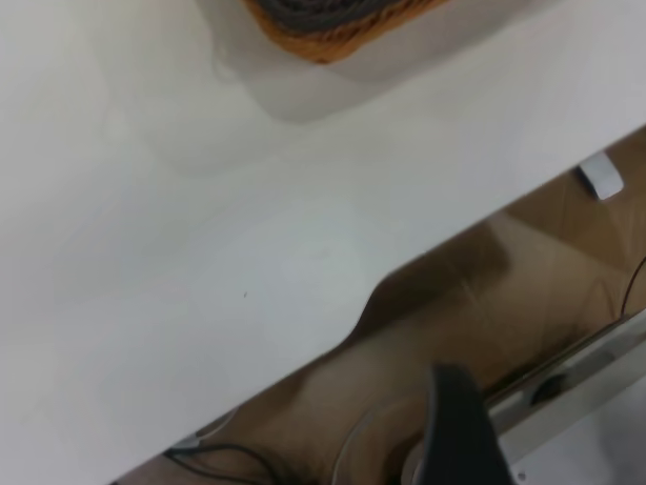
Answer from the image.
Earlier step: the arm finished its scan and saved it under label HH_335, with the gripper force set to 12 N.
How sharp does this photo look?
It's somewhat soft, with the dark shape near the bottom especially blurry.
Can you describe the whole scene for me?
A smooth white tabletop with a notch in its edge fills much of the view, and a woven-looking item in orange-brown and dark grey is cut off at the top. Past the table's edge is a brown floor with dark cables. A blurry dark shape and part of a pale piece of equipment or furniture are at the lower right.
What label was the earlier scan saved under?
The scan was saved under label HH_335.
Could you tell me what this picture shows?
It shows a white tabletop seen from above, with part of an orange-brown and dark woven-looking item at the top and a brown floor beyond the table's edge.
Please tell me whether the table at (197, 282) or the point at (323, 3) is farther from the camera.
The table.
